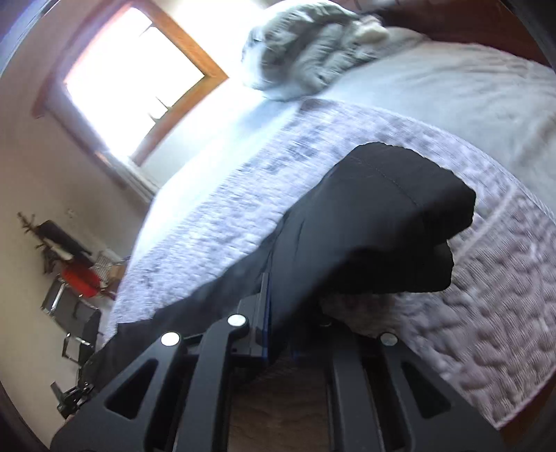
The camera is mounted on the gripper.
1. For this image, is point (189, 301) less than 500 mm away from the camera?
Yes
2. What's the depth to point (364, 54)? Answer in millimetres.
Roughly 582 mm from the viewpoint.
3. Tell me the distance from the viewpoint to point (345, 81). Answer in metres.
Maybe 0.585 m.
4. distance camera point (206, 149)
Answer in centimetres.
It's about 137.6 cm away.
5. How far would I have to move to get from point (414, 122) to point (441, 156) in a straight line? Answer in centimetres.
Looks like 10.6 cm.
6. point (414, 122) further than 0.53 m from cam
No
